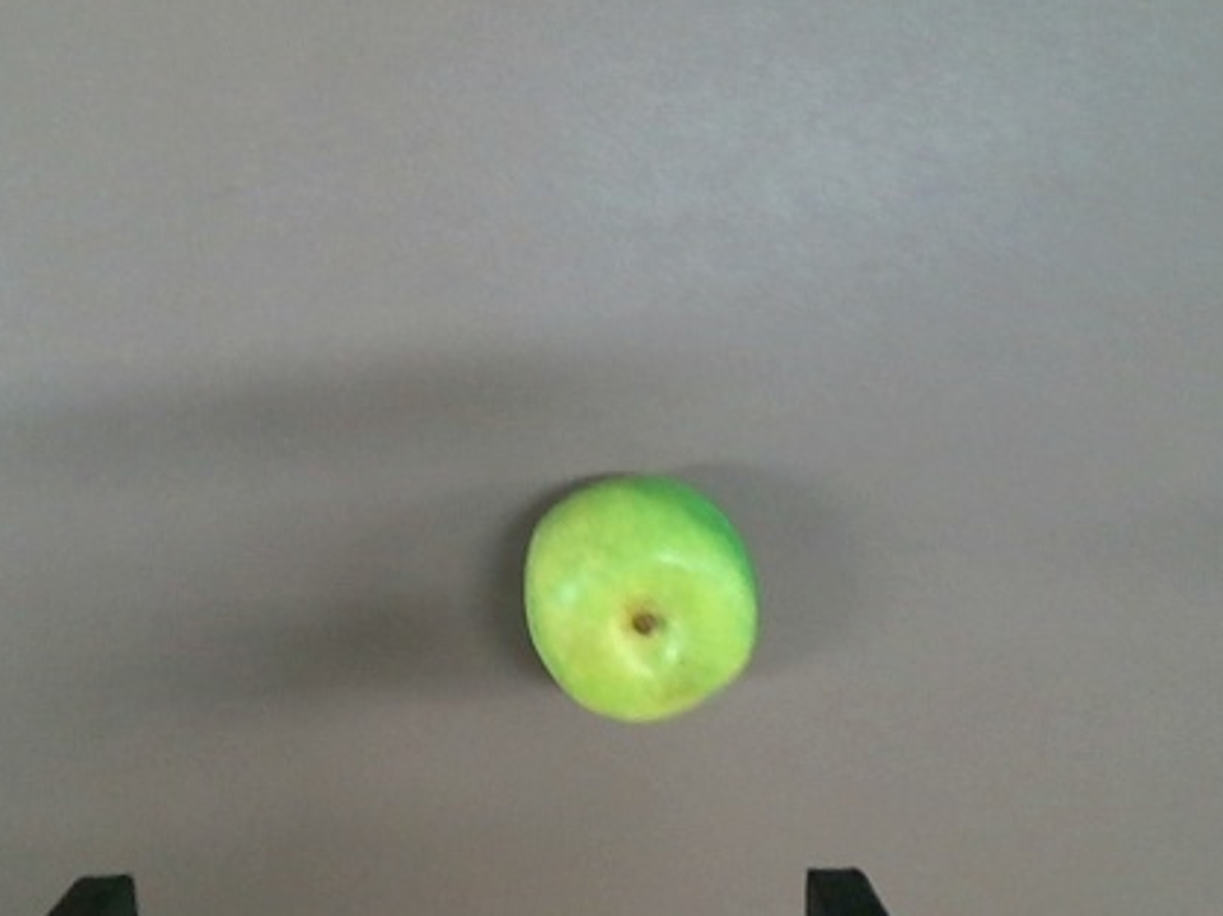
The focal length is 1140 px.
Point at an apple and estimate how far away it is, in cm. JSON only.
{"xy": [636, 577], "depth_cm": 35.9}
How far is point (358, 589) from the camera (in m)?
0.429
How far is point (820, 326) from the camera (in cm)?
40.2
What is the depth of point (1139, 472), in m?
0.405
